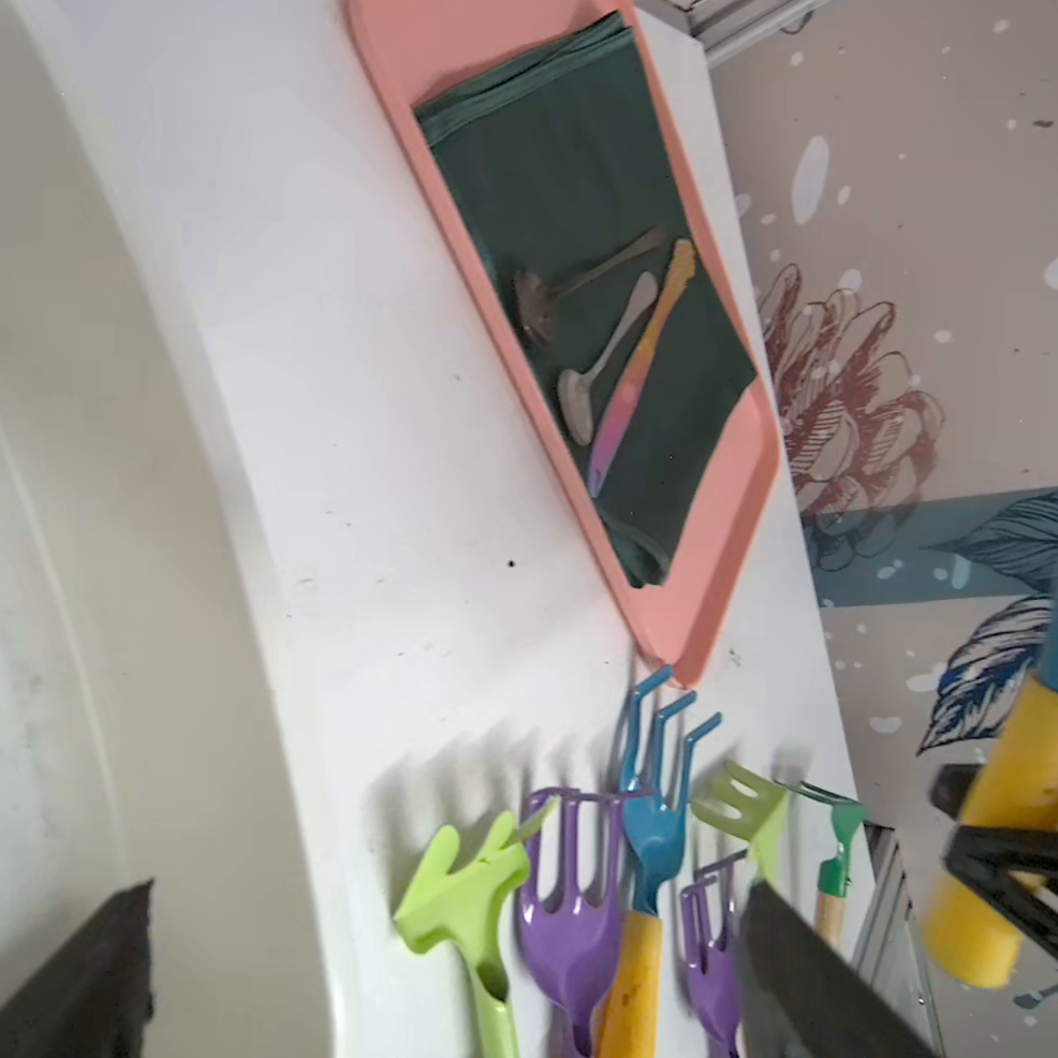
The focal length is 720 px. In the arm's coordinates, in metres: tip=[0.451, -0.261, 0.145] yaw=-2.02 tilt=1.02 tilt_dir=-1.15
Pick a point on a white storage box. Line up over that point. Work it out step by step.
White storage box: at (230, 546)
Spot straight below the gripper: (69, 811)
Error right in the picture ~ -0.005 m, ignoring height (the point only appears right of the landing spot because of the viewpoint)
Error up in the picture ~ 0.053 m
Picture right, in the arm's axes = (cos(yaw), sin(yaw)) = (cos(-2.02), sin(-2.02)) = (-0.434, -0.901)
Picture up, in the arm's axes = (-sin(yaw), cos(yaw)) = (0.901, -0.434)
Move = error right * picture right + error up * picture up = -0.005 * (-0.434, -0.901) + 0.053 * (0.901, -0.434) = (0.050, -0.018) m
Target = tip + move = (0.451, -0.261) + (0.050, -0.018) = (0.501, -0.279) m
Length of the move = sqrt(0.050**2 + (-0.018)**2) = 0.053 m
Lined up before the move (within 0.02 m)? 0.053 >= 0.02, so no
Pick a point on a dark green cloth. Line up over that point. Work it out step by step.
Dark green cloth: at (550, 148)
Spot straight below the gripper: (69, 811)
Error right in the picture ~ 0.201 m
Error up in the picture ~ 0.289 m
Picture right, in the arm's axes = (cos(yaw), sin(yaw)) = (cos(-2.02), sin(-2.02)) = (-0.434, -0.901)
Picture up, in the arm's axes = (-sin(yaw), cos(yaw)) = (0.901, -0.434)
Move = error right * picture right + error up * picture up = 0.201 * (-0.434, -0.901) + 0.289 * (0.901, -0.434) = (0.173, -0.307) m
Target = tip + move = (0.451, -0.261) + (0.173, -0.307) = (0.624, -0.568) m
Length of the move = sqrt(0.173**2 + (-0.307)**2) = 0.352 m
Lined up before the move (within 0.02 m)? 0.352 >= 0.02, so no
